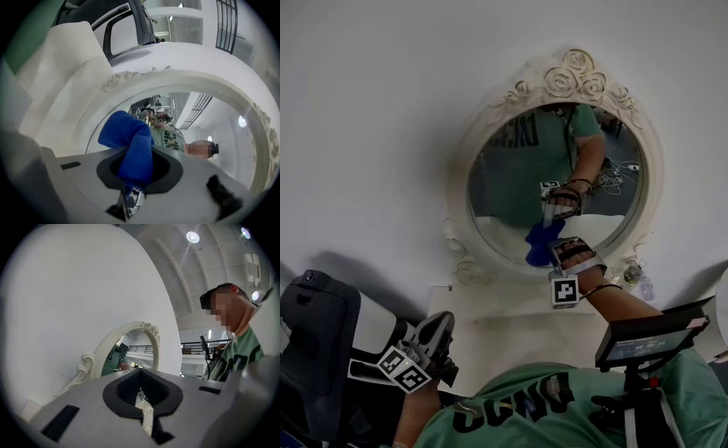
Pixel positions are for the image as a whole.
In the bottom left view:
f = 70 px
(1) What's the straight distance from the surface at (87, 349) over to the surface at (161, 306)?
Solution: Between the surface at (87, 349) and the surface at (161, 306), the distance is 96.3 cm.
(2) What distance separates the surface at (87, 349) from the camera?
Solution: By my estimate, the surface at (87, 349) is 25.2 cm from the camera.
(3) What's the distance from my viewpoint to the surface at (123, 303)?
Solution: By my estimate, the surface at (123, 303) is 41.8 cm from the camera.
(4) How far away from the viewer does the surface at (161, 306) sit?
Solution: By my estimate, the surface at (161, 306) is 88.4 cm from the camera.
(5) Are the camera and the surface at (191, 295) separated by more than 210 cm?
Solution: yep
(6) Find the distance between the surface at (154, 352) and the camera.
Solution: The photo places the surface at (154, 352) at a depth of 61.1 cm.
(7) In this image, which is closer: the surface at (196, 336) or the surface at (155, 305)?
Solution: Depth-wise, of the surface at (196, 336) and the surface at (155, 305), the nearer is the surface at (155, 305).
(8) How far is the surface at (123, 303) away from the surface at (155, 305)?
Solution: The actual distance between the surface at (123, 303) and the surface at (155, 305) is close to 47.7 cm.
